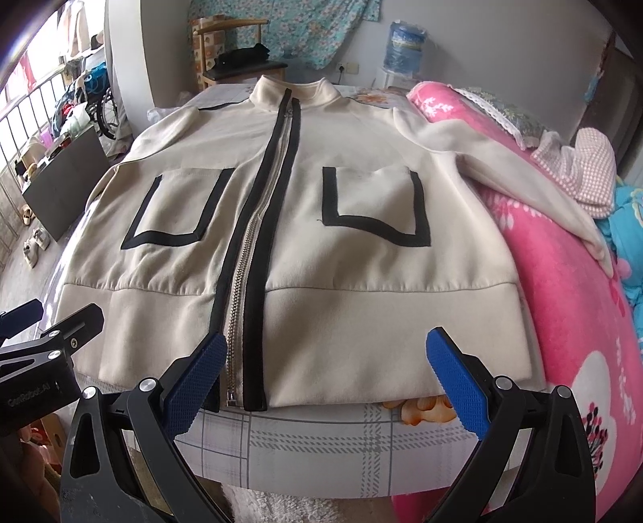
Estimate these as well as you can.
Looking at the spot at pixel (x=224, y=201) and the spot at pixel (x=121, y=336), the camera sits closer to the spot at pixel (x=121, y=336).
Straight-line distance, the spot at pixel (x=417, y=135) to the spot at pixel (x=377, y=336): 35.1 cm.
The camera's distance to the spot at pixel (x=340, y=360) comes out to 15.8 cm.
Out of the spot at pixel (x=413, y=381) and the spot at pixel (x=417, y=135), closest to the camera is the spot at pixel (x=413, y=381).
The camera sees the spot at pixel (x=464, y=156) at a depth of 28.5 cm.
The photo places the spot at pixel (x=377, y=336) at a depth of 17.1 cm.
The direct distance between the spot at pixel (x=121, y=336) and the spot at pixel (x=464, y=156) works out to 45.2 cm.
Straight-line distance, the spot at pixel (x=224, y=201) to the spot at pixel (x=413, y=381): 23.2 cm.
